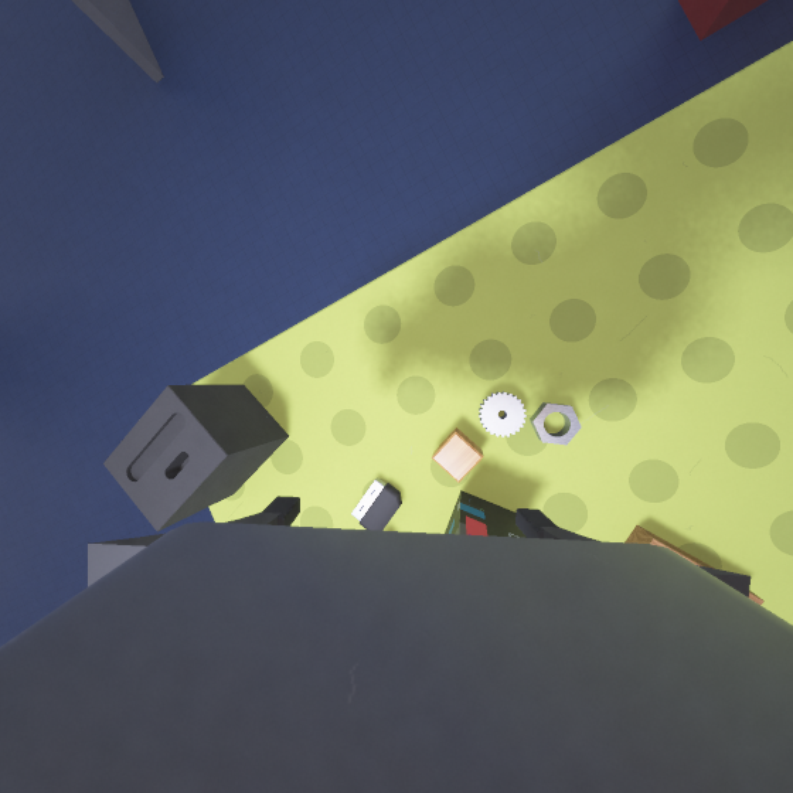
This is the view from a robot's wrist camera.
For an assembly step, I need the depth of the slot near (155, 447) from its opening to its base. Around 3 mm
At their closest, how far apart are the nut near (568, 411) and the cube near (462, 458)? Around 38 mm
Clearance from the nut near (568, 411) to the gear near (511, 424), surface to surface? Around 5 mm
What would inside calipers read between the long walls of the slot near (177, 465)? Around 8 mm
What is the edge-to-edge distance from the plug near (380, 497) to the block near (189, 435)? Around 78 mm
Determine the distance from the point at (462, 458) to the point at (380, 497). Around 71 mm
